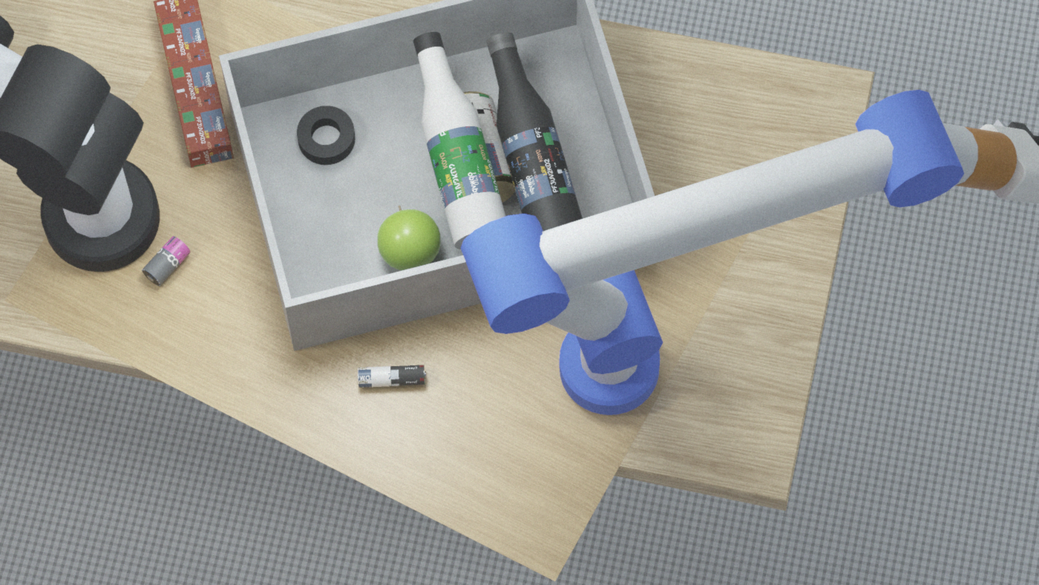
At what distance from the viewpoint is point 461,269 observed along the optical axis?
349.9cm

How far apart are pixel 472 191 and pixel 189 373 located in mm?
361

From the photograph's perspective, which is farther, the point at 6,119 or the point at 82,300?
the point at 82,300

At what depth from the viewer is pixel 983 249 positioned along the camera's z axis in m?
4.386

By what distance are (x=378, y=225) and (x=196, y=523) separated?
2.508 ft

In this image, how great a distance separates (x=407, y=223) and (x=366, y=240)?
8.2 cm

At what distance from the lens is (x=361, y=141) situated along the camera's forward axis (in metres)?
3.670

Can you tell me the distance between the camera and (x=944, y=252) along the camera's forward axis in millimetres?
4385

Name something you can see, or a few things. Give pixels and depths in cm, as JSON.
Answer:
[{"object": "bottle", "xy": [531, 141], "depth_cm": 355.6}]

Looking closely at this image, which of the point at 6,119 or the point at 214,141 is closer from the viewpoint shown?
the point at 6,119

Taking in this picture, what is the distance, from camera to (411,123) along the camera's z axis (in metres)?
3.677

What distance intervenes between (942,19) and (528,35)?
0.980m

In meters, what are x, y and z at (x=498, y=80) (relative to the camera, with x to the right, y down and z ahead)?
(-0.023, -0.226, 3.598)

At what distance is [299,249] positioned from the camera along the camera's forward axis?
3.621m

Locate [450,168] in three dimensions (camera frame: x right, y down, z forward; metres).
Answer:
(-0.071, -0.129, 3.516)

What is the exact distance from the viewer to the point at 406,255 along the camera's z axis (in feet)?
11.674

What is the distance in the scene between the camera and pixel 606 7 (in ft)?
14.861
